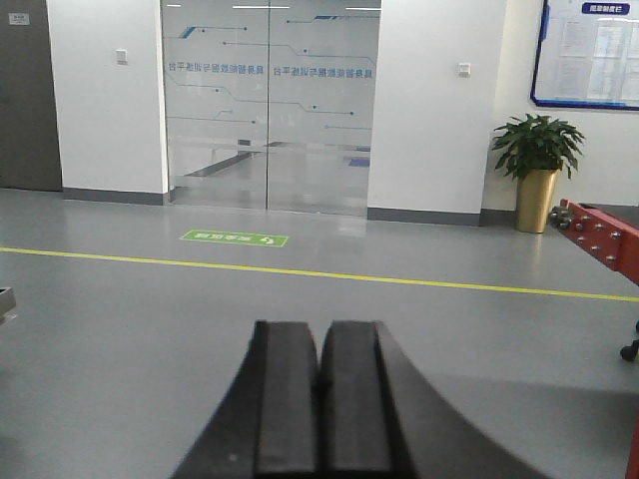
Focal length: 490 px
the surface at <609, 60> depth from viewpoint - 3960mm.
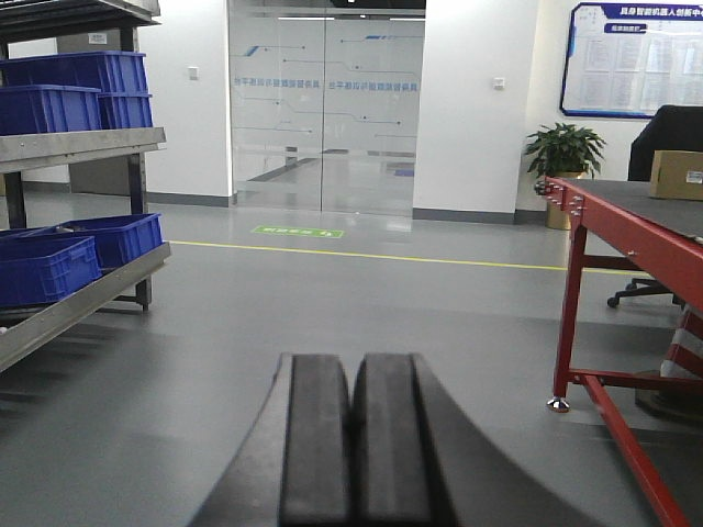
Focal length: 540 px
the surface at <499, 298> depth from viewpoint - 3054mm.
